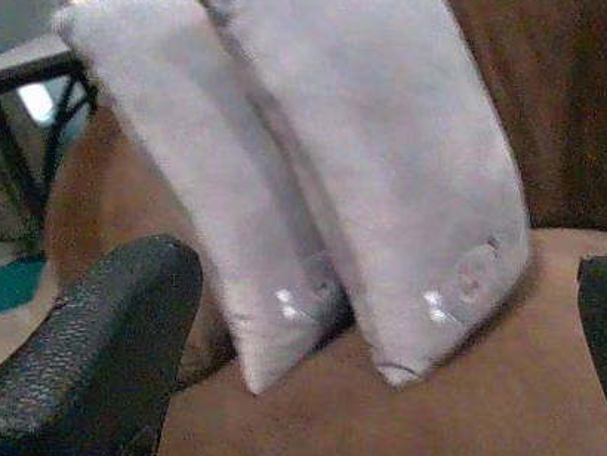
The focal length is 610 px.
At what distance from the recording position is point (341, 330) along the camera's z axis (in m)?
0.665

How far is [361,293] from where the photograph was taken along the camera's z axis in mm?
561

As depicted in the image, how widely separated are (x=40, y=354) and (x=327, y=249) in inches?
20.58

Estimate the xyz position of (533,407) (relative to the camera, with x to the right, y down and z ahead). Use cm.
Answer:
(19.4, 15.2, 50.1)

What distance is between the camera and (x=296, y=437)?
55.4 centimetres

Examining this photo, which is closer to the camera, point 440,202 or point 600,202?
point 440,202

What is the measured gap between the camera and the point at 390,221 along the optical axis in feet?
1.725

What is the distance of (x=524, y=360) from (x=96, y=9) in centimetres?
50.7

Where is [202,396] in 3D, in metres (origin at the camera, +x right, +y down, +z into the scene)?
(-0.110, 0.182, 0.666)

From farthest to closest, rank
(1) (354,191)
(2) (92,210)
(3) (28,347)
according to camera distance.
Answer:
(2) (92,210) > (1) (354,191) > (3) (28,347)

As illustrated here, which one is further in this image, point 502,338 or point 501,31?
point 501,31

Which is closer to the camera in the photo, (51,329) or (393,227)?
(51,329)

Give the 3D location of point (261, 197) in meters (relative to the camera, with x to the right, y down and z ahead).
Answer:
(-0.041, -0.029, 0.591)

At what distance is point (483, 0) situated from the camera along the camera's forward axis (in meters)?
0.760

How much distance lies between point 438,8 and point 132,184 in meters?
0.360

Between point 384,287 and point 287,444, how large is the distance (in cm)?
16.7

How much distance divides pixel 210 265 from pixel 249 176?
0.099m

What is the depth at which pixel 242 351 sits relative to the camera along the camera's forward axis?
620 millimetres

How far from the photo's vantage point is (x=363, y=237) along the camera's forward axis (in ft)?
1.756

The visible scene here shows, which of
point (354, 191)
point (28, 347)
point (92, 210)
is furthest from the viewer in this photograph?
point (92, 210)

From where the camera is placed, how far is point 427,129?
531mm

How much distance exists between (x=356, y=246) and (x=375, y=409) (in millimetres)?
149

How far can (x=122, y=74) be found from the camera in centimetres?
56.2
